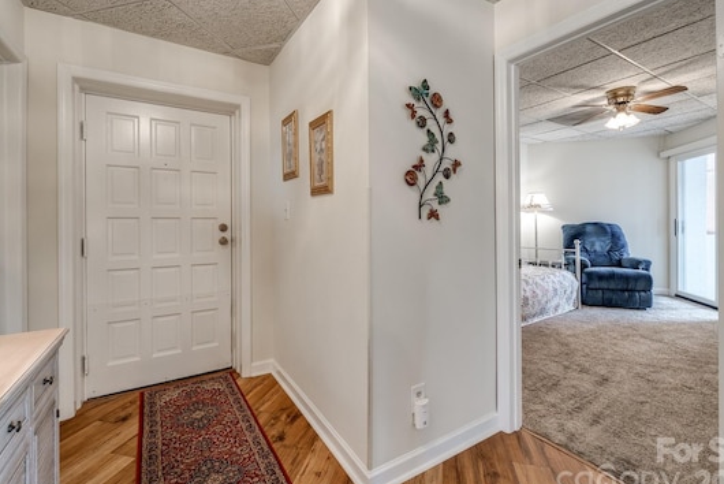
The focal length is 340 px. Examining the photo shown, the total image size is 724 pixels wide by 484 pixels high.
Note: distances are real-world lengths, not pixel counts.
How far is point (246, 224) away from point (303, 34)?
132 centimetres

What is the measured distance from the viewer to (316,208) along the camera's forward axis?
1870mm

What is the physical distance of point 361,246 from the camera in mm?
1470

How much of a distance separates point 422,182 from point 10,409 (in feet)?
4.95

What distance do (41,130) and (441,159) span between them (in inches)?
87.3

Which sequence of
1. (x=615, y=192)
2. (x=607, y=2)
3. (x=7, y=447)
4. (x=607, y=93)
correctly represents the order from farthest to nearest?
(x=615, y=192) → (x=607, y=93) → (x=607, y=2) → (x=7, y=447)

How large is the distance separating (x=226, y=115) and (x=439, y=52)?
5.55 feet

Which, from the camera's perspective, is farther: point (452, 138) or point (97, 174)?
point (97, 174)

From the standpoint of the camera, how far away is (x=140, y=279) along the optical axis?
2.31m

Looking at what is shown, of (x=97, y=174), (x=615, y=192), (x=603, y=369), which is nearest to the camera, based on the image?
(x=97, y=174)

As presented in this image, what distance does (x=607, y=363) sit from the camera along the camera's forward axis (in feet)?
9.05

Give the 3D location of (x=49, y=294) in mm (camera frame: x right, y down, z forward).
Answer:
(-1768, 291, 1931)

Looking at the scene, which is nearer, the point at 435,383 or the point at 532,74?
the point at 435,383

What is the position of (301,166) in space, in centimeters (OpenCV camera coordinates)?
(-37, -46, 202)

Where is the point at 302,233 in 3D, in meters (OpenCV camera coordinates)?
(-0.36, -0.06, 2.05)

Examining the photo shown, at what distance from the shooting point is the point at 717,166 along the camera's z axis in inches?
44.9

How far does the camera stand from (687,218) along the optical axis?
4.78 metres

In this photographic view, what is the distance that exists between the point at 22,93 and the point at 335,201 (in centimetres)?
178

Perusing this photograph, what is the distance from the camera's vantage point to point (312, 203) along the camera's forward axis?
1912mm

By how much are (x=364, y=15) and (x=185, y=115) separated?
64.0 inches

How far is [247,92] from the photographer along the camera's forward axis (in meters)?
2.45

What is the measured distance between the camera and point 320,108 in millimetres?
1781
